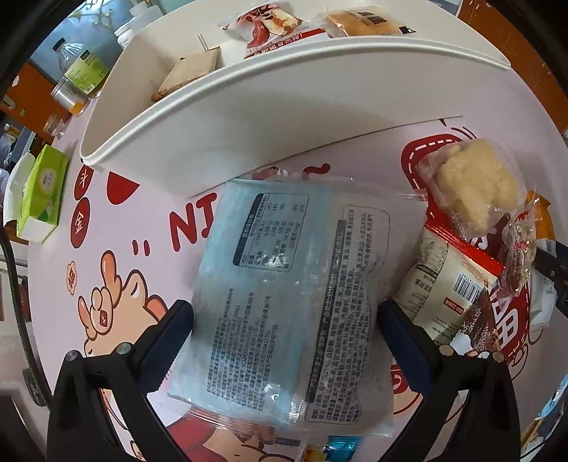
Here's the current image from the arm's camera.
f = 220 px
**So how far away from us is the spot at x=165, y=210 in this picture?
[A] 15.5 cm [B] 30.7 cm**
A

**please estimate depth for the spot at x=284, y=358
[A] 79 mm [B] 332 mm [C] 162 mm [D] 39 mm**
A

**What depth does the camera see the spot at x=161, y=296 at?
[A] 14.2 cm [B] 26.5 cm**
A

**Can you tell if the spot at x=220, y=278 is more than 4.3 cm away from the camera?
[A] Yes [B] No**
A

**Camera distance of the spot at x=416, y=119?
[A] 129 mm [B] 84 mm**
A

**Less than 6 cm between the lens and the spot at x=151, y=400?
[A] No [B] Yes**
A

